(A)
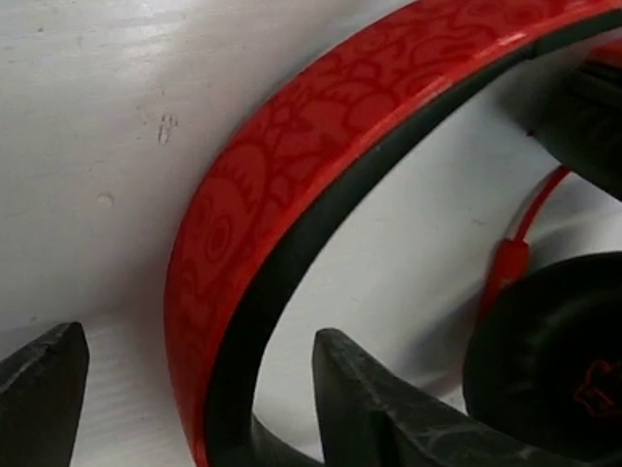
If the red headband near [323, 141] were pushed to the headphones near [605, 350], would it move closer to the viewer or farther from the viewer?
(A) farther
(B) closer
(A)

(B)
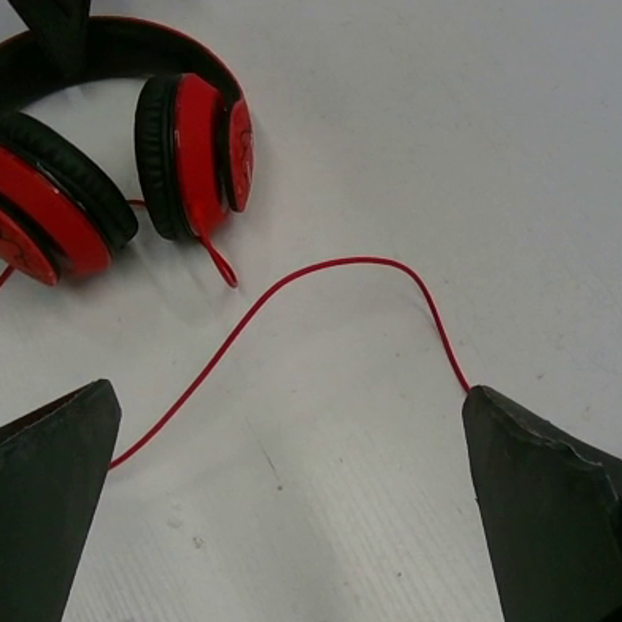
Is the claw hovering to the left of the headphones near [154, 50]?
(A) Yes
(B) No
(B)

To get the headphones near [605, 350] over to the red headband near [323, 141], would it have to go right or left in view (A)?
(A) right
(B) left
(B)

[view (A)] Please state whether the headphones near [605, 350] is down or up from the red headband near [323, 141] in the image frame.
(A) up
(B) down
(B)

